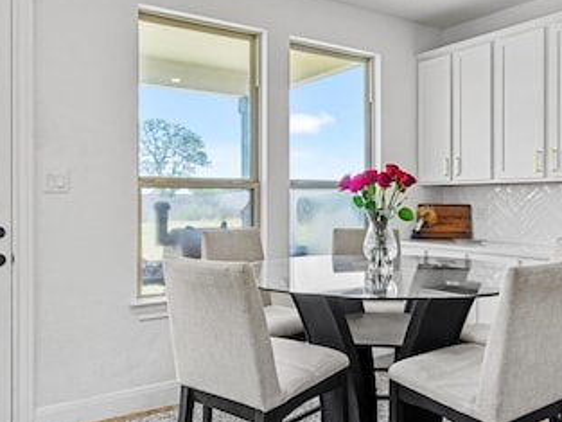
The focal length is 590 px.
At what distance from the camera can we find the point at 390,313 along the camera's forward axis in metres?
2.57

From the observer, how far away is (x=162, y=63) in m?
3.54

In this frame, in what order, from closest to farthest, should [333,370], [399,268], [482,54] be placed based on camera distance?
1. [333,370]
2. [399,268]
3. [482,54]

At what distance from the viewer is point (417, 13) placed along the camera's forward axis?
4.42 m

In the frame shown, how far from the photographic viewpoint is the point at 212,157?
3.73 meters

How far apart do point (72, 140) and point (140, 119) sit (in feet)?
1.52

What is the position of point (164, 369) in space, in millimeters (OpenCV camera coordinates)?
(-671, 908, 3461)

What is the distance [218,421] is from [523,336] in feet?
6.33

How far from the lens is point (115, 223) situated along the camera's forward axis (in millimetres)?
3280

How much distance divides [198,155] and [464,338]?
1935 mm

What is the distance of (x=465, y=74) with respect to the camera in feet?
14.0

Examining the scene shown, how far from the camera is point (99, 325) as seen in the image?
324 centimetres

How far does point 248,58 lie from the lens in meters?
3.86

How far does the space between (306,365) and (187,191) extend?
6.11 feet

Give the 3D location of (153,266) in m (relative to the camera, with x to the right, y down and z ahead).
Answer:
(-0.75, 0.32, 3.53)

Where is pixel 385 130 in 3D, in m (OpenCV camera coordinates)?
(0.81, -0.63, 4.47)

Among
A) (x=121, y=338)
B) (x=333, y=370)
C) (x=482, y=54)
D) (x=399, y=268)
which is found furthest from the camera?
(x=482, y=54)

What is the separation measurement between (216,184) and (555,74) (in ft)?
7.47

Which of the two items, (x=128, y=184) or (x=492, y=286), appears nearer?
(x=492, y=286)

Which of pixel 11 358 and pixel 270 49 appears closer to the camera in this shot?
pixel 11 358

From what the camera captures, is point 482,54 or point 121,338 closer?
point 121,338

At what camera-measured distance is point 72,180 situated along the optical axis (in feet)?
10.3

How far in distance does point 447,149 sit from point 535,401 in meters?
2.89
